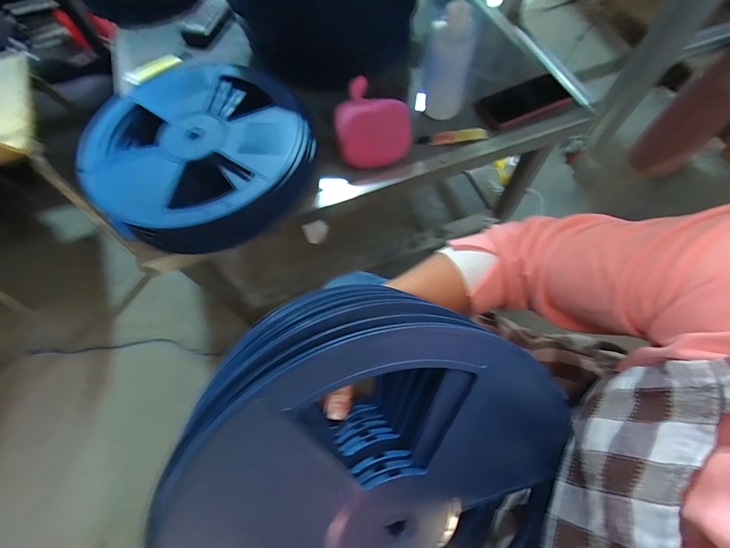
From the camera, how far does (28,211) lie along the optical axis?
1123mm

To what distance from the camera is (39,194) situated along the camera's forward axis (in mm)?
1155

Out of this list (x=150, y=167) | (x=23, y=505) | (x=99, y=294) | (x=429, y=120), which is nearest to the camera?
(x=150, y=167)

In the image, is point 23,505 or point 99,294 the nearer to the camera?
point 23,505

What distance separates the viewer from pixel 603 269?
27.5 cm

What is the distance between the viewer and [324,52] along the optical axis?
1.960 feet

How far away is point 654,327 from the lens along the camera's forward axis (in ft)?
0.808

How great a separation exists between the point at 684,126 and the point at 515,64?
2.598 feet

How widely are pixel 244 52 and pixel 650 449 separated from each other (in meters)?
0.877

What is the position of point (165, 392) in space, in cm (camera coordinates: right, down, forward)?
(-54.3, 32.3, 92.8)

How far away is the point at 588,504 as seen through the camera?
0.791 ft

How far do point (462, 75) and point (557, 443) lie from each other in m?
0.627

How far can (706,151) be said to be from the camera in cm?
118.7

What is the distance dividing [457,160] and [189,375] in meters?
0.877

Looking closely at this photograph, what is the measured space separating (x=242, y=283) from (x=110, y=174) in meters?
0.500

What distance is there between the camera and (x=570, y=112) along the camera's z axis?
64.2cm

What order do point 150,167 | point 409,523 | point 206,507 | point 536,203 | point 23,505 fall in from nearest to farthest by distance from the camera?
point 206,507, point 409,523, point 150,167, point 23,505, point 536,203

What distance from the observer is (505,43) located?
70.2 cm

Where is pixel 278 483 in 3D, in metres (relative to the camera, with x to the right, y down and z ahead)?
(-0.064, 0.155, 0.253)

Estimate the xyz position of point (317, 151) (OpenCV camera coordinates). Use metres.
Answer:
(-0.078, -0.199, 0.555)

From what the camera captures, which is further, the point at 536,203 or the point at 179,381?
the point at 536,203

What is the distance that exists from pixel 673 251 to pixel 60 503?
1180 mm
